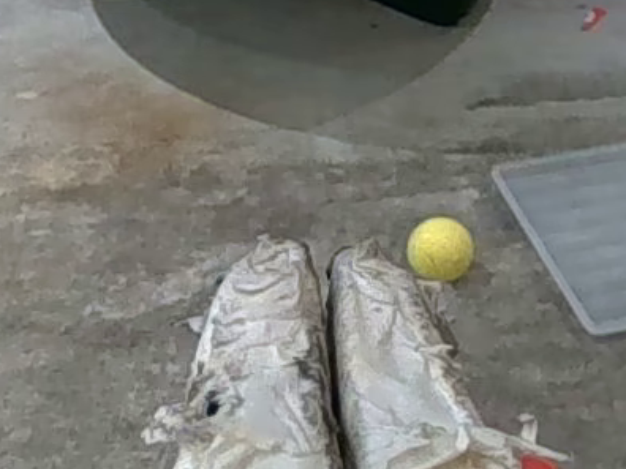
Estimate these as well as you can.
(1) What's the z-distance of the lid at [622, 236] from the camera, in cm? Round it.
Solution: 110
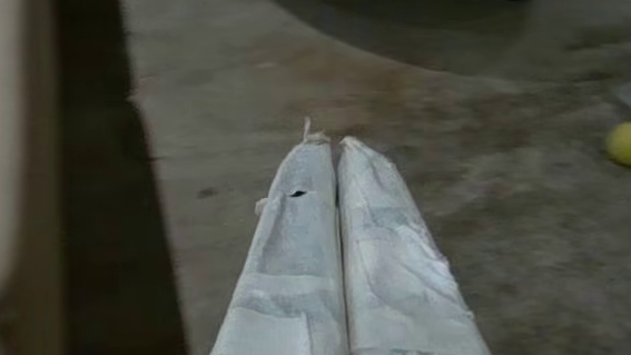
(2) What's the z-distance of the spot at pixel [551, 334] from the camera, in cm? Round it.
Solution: 92
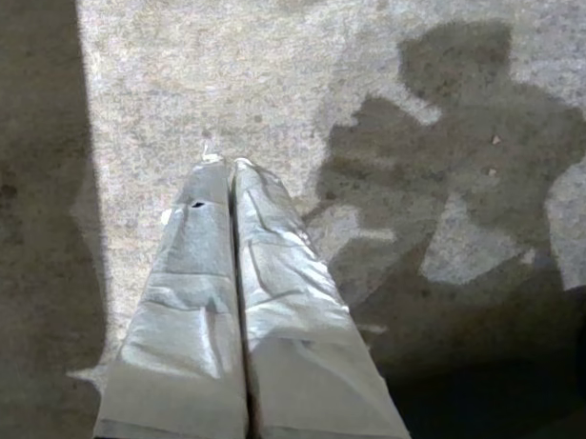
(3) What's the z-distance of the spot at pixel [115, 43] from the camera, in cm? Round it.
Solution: 40
